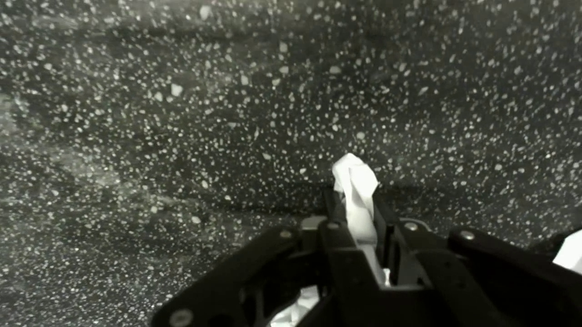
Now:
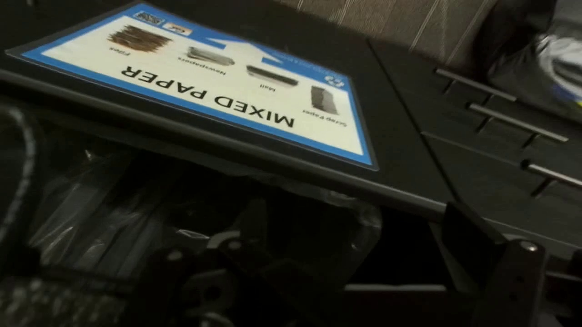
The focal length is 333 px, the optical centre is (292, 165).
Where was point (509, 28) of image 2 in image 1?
out of view
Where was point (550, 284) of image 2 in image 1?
on the gripper
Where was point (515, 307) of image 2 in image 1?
on the gripper
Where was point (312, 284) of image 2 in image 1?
on the gripper
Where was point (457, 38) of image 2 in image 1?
out of view
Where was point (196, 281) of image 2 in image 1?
on the gripper
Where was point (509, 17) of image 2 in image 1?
out of view
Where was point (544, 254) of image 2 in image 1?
on the gripper
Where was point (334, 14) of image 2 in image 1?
out of view
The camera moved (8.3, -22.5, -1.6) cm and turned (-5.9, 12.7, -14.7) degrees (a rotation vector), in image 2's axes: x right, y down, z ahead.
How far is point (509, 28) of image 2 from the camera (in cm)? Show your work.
In image 1: out of view, so can't triangulate
Estimated depth ≈ 71.2 cm
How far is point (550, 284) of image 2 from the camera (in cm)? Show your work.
In image 1: it moves with the camera, so can't triangulate
Estimated depth ≈ 11.1 cm
